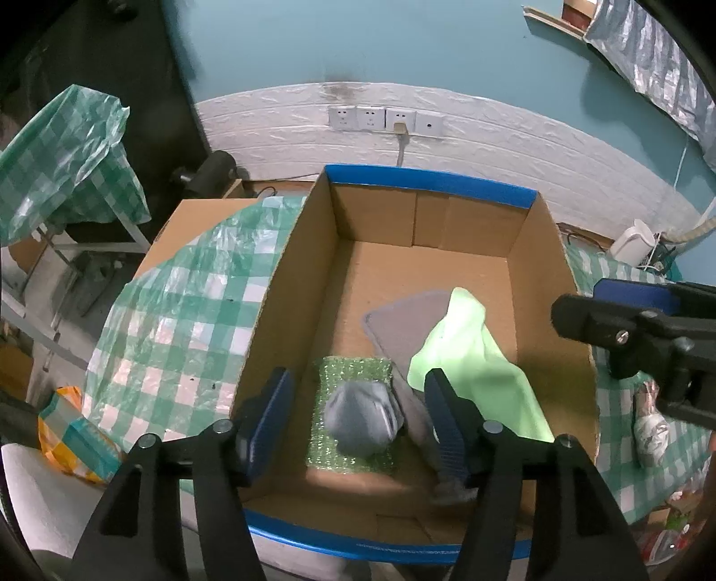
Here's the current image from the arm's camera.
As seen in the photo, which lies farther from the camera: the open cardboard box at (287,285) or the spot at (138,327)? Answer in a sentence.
The spot at (138,327) is farther.

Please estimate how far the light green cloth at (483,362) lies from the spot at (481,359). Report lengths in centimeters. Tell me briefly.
About 0.3 cm.

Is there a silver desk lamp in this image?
no

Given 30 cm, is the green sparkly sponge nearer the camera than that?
yes

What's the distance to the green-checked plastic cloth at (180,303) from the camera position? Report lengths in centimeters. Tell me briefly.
Roughly 30.8 cm.

